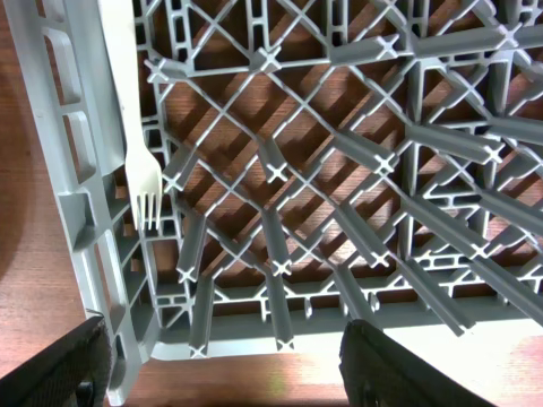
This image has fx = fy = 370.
The arm's lateral step to align the jaws with the white fork at (131, 124) is 6.3 cm left.
The z-distance from the camera to the white fork at (131, 124) is 24.0 cm.
